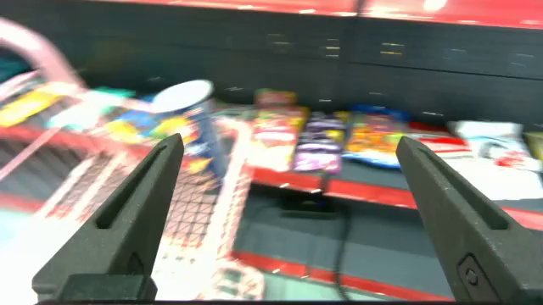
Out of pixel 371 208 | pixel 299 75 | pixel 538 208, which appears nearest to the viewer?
pixel 538 208

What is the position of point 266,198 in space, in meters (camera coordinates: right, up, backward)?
(-0.009, -0.163, -1.096)

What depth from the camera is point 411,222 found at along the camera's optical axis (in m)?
1.031

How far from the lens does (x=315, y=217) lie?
104.7cm

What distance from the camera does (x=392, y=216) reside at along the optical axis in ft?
3.432

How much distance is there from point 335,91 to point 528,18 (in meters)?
0.495

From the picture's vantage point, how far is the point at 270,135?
757 millimetres

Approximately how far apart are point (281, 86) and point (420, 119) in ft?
1.450

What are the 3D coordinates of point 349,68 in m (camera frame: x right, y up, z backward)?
(0.229, 0.257, -0.790)

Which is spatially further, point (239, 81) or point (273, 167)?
point (239, 81)

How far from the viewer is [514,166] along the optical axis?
65.5 centimetres

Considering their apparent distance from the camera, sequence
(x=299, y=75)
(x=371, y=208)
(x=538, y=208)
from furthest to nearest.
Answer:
(x=371, y=208), (x=299, y=75), (x=538, y=208)

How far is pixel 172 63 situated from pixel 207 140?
0.599 meters

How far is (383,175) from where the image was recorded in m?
0.677

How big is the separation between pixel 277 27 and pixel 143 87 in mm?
564

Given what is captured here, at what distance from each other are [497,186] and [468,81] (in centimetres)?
29.3

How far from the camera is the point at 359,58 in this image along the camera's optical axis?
765 mm

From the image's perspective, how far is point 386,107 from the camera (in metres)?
0.842

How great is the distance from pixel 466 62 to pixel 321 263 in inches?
28.70

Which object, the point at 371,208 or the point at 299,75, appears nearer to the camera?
the point at 299,75

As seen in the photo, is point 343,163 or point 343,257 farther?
point 343,257

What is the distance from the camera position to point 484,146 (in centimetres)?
69.2

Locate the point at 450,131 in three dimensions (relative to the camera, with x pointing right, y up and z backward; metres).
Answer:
(0.525, 0.075, -0.791)
